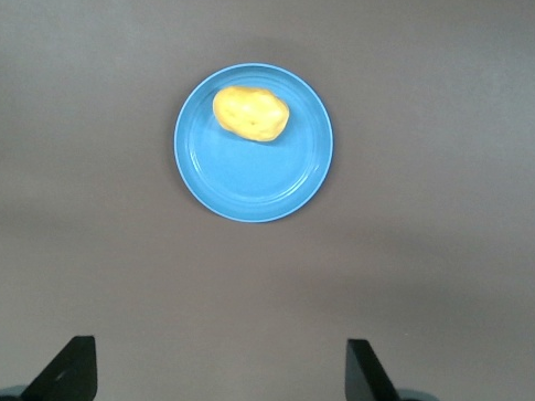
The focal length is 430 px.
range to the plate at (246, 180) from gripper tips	40 cm
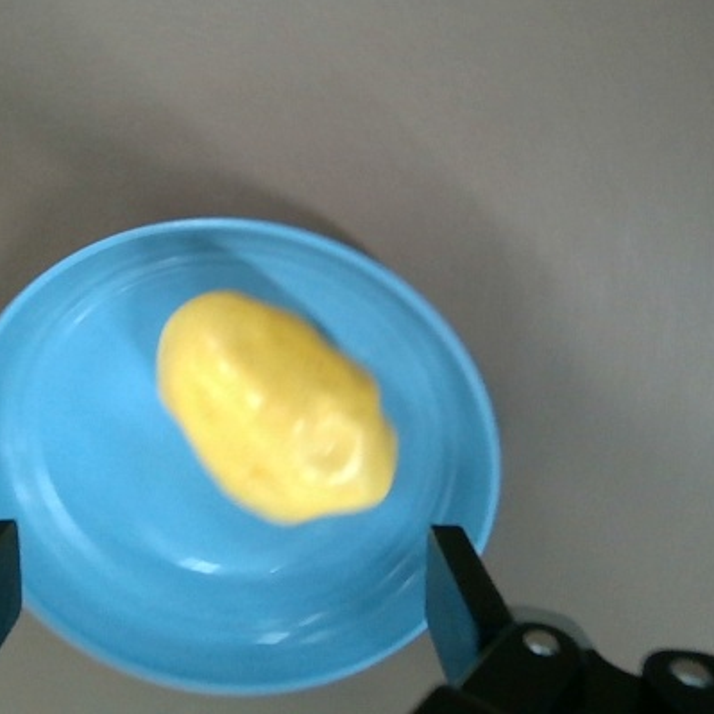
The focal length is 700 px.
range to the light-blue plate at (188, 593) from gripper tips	14 cm
